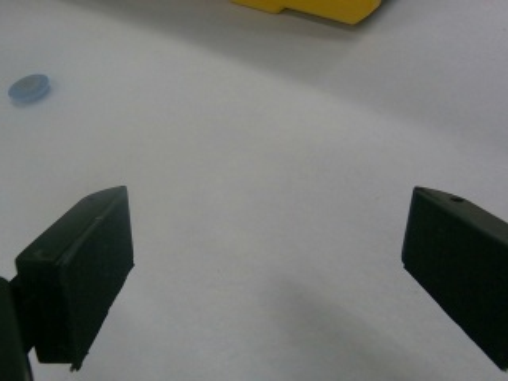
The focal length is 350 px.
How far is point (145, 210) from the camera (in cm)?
18.1
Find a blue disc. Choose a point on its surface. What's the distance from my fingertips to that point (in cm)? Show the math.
Where the fingertips would meet: at (261, 210), depth ~ 11.2 cm
Blue disc: at (29, 88), depth ~ 25.0 cm
Ahead = object depth - fingertip depth = 25.0 - 11.2 = 13.8 cm
Right of the fingertips ~ -15.8 cm
Down from the fingertips ~ -8.1 cm
Straight-line distance = sqrt(ahead**2 + right**2 + down**2) = sqrt(13.8**2 + (-15.8)**2 + (-8.1)**2) = 22.5 cm
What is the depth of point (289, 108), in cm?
21.4
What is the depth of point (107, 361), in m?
0.14
